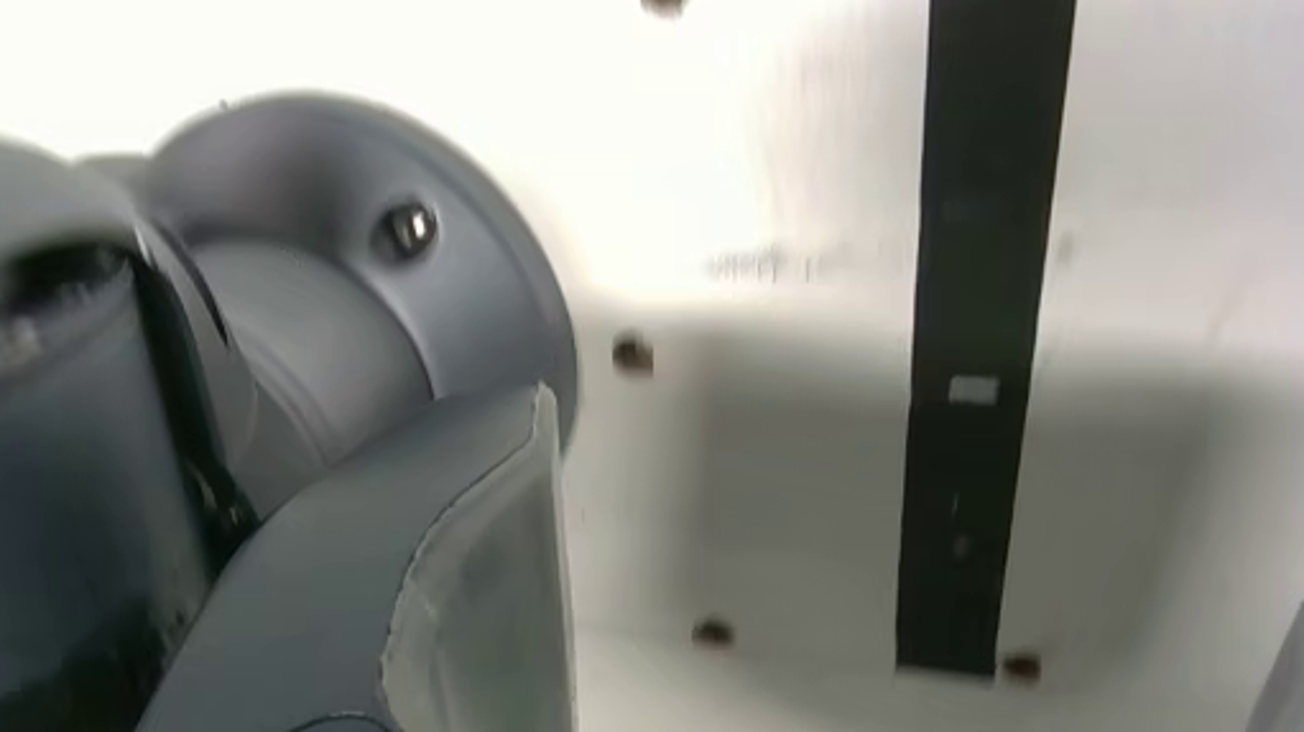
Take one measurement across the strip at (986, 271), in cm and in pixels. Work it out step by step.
Physical size ≈ 2.0 cm
Edge pixels: (917, 263), (1041, 278)
Size in pixels = sqrt((1041 - 917)^2 + (278 - 263)^2) = 125 px
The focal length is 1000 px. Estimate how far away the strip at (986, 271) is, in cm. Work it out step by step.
Distance = focal length * physical size / size in pixels = 1000 * 2.0 / 125 = 16.0 cm
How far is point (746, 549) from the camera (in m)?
0.214
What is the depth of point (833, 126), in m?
0.163
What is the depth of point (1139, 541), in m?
0.183
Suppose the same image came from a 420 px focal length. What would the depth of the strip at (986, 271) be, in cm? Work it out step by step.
Distance = focal length * physical size / size in pixels = 420 * 2.0 / 125 = 6.7 cm
